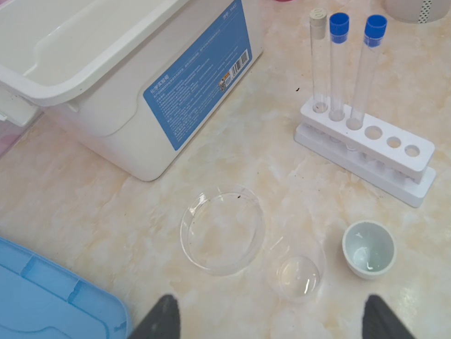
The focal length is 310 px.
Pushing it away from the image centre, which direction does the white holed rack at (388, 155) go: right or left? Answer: Right.
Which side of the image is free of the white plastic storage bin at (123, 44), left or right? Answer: Right.
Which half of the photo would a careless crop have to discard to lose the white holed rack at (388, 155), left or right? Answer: Right.
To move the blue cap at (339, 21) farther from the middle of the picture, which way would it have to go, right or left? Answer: Right.
